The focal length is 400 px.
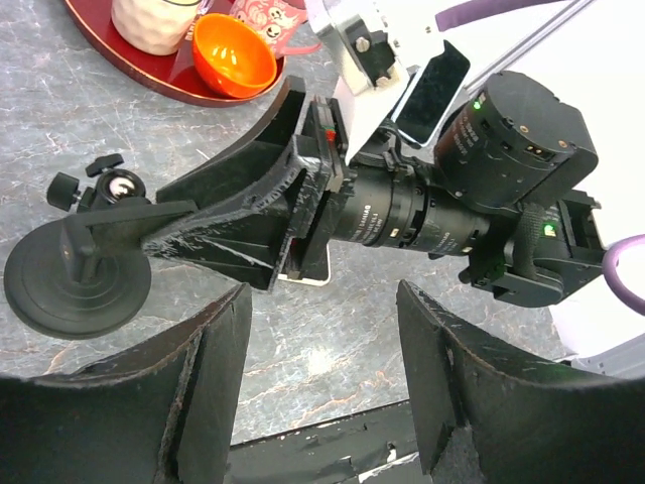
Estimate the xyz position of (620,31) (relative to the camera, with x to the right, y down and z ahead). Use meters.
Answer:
(0.610, -0.442, 0.818)

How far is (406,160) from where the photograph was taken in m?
0.241

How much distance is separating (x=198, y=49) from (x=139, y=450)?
1.617ft

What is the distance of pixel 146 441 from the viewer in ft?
0.212

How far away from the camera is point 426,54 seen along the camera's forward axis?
172 millimetres

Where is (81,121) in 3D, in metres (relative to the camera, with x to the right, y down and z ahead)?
(-0.259, -0.128, 0.410)

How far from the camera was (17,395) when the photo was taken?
4.2 centimetres

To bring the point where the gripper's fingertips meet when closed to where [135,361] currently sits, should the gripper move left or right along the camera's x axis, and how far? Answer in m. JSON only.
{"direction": "left", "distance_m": 0.037}

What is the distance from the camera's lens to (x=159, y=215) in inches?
8.69

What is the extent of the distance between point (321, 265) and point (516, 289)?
0.291m

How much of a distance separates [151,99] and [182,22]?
0.313ft

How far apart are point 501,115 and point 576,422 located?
161mm

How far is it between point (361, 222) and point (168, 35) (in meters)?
0.392

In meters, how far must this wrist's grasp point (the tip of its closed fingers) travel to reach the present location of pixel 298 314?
0.337

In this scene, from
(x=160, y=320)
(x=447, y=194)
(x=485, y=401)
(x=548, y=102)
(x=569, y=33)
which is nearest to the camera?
(x=485, y=401)

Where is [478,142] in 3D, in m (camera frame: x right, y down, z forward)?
(0.073, -0.049, 0.192)

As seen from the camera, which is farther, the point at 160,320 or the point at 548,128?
the point at 160,320

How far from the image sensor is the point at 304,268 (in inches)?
9.46

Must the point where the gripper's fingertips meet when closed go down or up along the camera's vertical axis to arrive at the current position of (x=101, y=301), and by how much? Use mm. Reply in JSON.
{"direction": "down", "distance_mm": 33}

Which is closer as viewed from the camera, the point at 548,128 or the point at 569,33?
the point at 548,128

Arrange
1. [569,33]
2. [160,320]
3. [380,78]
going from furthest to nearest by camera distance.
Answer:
[569,33], [160,320], [380,78]

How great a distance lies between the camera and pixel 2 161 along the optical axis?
35.4cm

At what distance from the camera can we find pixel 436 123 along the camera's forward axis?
61.8cm

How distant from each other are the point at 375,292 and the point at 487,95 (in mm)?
407

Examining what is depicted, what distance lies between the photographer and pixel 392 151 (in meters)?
0.250

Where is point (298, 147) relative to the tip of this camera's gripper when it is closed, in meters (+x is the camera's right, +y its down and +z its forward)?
(-0.012, -0.062, 0.032)

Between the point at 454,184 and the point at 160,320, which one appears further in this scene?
the point at 160,320
